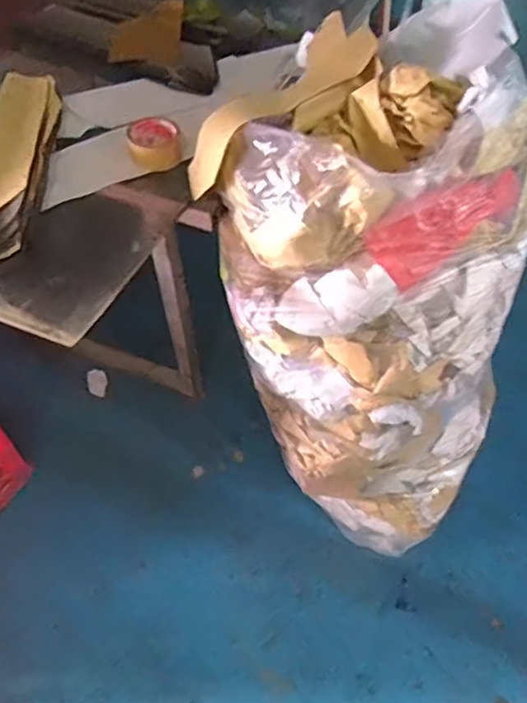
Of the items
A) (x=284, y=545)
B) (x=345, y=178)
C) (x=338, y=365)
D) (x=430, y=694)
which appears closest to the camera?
(x=345, y=178)

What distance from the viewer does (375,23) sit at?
228.0cm

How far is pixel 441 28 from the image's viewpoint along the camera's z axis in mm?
985

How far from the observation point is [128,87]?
3.626 ft

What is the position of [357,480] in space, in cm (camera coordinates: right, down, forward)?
(19.7, 26.8, 121.0)

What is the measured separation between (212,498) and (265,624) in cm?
28.2

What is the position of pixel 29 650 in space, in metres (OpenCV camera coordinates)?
(-0.450, 0.579, 1.184)

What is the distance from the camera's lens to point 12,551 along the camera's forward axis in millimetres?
1352

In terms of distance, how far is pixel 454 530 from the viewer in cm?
123.9

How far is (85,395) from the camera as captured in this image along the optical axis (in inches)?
58.61

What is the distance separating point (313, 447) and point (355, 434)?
9.8cm

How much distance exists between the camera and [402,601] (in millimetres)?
1192

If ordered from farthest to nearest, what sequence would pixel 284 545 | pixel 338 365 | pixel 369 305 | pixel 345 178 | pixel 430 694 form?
pixel 284 545 → pixel 430 694 → pixel 338 365 → pixel 369 305 → pixel 345 178

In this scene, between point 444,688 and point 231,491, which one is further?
point 231,491

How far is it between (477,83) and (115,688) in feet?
3.975

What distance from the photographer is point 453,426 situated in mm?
1217

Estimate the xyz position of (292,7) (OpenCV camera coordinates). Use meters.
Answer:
(0.074, -0.851, 1.438)

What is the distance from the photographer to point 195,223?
97.5 centimetres

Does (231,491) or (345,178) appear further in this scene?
(231,491)

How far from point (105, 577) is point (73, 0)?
48.29 inches

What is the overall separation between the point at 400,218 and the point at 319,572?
77.5 centimetres

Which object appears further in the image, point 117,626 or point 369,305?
point 117,626

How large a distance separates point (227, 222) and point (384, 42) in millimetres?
405
